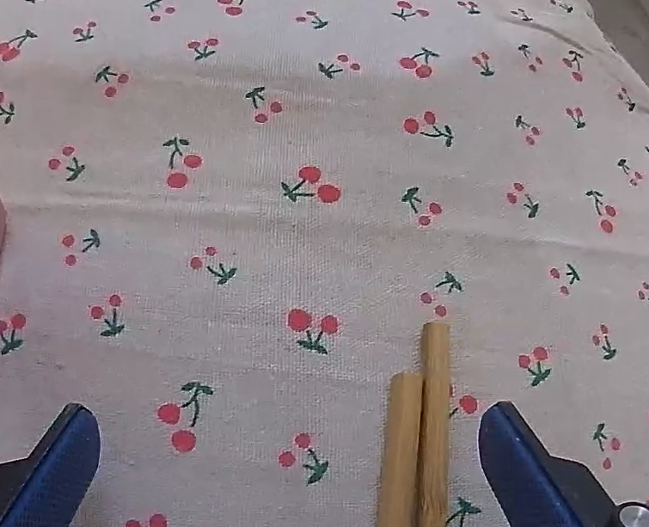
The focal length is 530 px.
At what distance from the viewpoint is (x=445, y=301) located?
0.152 metres

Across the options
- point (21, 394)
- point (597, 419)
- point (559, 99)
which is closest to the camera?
point (21, 394)

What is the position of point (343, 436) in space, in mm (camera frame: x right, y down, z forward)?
(5, 44, 130)

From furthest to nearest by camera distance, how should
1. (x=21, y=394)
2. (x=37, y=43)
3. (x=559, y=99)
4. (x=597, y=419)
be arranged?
(x=559, y=99) > (x=37, y=43) > (x=597, y=419) > (x=21, y=394)

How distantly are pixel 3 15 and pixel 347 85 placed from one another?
0.472ft

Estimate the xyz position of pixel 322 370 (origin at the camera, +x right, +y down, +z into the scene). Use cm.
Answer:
(0.0, 2.8, 13.7)

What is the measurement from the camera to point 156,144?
0.524ft

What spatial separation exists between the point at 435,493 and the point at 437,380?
0.030 metres

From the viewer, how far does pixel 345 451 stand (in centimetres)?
12.8

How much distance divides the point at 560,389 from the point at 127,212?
0.457 feet

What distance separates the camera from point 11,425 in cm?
11.7

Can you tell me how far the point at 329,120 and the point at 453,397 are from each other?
0.311ft

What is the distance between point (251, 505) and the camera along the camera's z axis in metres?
0.119

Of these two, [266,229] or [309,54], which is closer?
[266,229]

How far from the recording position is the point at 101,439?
0.394 ft

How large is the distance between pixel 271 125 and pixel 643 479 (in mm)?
166

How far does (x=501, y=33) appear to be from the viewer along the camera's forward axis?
0.204 metres

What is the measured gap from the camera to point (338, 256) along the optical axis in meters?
0.153

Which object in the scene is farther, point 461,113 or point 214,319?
point 461,113

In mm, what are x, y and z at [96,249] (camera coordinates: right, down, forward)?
(-65, -4, 142)

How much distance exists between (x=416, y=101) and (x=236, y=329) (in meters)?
0.100

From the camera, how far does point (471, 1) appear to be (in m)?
0.212

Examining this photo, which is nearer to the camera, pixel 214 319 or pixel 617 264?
pixel 214 319
